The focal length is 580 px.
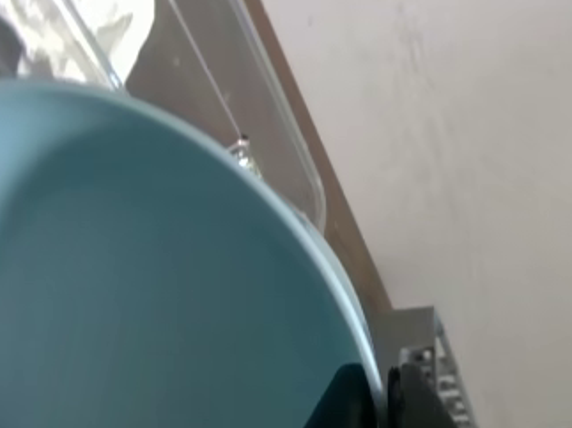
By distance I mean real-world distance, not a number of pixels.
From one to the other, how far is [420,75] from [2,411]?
58.6cm

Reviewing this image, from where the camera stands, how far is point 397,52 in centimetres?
63.6

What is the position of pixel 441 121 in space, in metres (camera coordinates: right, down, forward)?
(0.193, -0.115, 0.690)

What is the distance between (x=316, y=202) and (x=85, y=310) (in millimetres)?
227

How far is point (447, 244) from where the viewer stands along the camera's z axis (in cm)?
83.4

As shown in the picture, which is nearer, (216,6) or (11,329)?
(11,329)

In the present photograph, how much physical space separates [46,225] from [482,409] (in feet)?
3.841

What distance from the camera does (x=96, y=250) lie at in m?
0.143

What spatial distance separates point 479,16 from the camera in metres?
0.593

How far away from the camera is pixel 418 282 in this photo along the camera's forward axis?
89.8cm

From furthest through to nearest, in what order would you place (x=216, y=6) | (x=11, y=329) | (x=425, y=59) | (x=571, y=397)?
(x=571, y=397)
(x=425, y=59)
(x=216, y=6)
(x=11, y=329)

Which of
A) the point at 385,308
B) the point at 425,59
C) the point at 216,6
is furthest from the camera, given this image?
the point at 385,308

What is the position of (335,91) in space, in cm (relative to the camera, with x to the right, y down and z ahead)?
(6.1, -14.7, 68.3)

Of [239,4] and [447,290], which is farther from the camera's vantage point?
[447,290]

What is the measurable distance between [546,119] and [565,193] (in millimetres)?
132

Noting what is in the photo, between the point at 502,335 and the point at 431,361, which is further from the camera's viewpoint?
the point at 502,335

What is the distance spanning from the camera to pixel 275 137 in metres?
0.340

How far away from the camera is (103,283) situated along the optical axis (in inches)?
5.76

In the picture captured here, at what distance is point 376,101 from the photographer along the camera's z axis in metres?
0.684

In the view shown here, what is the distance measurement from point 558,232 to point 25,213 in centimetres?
79.4

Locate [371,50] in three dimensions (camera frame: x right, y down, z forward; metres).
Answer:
(0.097, -0.186, 0.639)

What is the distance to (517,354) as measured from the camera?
39.48 inches

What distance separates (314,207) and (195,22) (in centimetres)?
13.0
